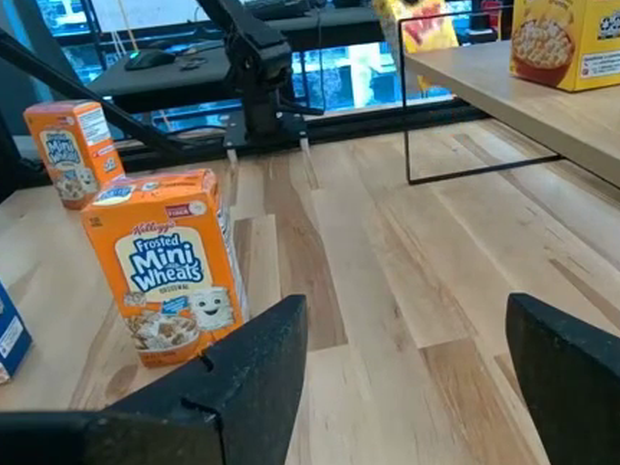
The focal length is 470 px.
Input: How far is the surface at (600, 334) located from the surface at (101, 360)? Measure in mm. Return JSON.
Output: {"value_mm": 351}
Input: Based on this photo, what's the distance between the surface at (219, 291) and the surface at (187, 254)? Measure in mm. Return JSON.
Output: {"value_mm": 34}
Input: Which is closer to where the photo was taken from, the surface at (600, 334) or the surface at (101, 360)? Return JSON.
Output: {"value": "surface at (600, 334)"}
Input: what depth is the surface at (345, 405) at
Measure in mm. Return JSON.
Output: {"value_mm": 279}
Input: Compute the depth of the surface at (219, 291) in camera coordinates. Measure in mm. Return JSON.
Output: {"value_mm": 315}
